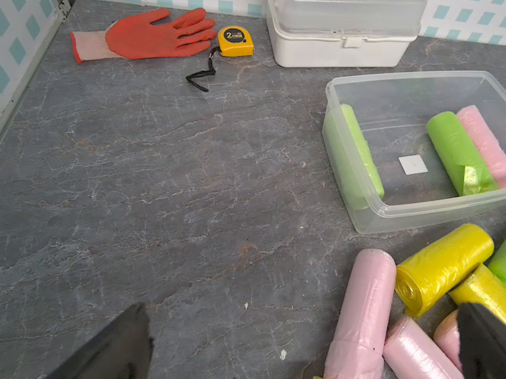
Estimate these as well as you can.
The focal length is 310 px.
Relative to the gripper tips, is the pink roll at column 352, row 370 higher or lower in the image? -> lower
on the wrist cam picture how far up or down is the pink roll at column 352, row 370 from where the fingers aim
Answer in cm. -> down 20.6 centimeters
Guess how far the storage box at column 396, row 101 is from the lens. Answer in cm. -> 49.8 centimeters
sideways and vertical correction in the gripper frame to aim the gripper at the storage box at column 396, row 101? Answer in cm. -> right 15.4 centimeters and down 7.4 centimeters
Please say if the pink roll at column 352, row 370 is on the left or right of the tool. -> right
